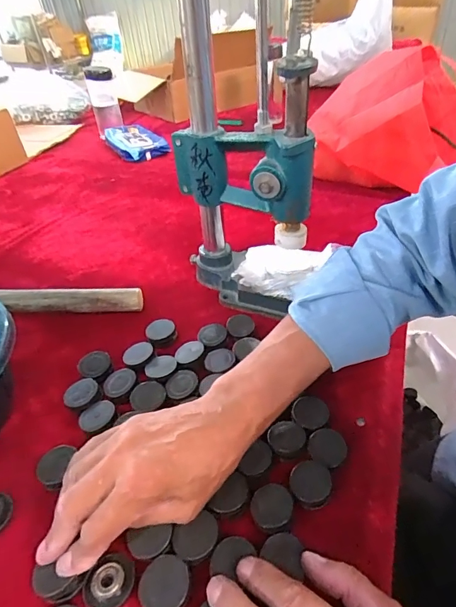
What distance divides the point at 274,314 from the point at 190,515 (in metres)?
0.26

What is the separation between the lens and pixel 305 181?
0.41 m

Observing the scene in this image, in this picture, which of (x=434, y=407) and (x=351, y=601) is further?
(x=434, y=407)

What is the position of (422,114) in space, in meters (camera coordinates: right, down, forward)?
(0.286, -0.281, 0.536)

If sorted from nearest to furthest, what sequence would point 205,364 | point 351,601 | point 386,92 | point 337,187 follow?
point 351,601 < point 205,364 < point 386,92 < point 337,187

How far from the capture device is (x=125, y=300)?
49.9cm

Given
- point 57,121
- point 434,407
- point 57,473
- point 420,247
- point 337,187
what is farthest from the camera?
point 57,121

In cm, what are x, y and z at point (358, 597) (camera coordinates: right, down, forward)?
(8.2, 18.1, 24.5)

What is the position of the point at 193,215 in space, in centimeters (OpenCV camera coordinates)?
(-6.2, -16.9, 73.2)

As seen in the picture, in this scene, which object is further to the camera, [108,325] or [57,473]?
[108,325]

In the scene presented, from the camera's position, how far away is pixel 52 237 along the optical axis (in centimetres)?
68.2

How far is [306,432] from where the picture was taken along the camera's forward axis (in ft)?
1.14

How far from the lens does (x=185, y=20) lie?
0.36m

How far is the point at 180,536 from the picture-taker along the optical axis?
29.6 centimetres

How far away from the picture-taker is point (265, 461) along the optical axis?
0.33m

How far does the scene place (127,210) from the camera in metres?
0.75

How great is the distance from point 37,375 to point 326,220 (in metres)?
0.51

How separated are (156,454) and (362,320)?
0.617ft

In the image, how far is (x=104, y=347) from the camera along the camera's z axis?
451 mm

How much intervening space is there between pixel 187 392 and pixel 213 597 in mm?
173

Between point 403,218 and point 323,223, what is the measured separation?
0.37 metres

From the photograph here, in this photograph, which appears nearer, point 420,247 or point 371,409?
point 420,247

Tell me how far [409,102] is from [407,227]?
1.159 ft
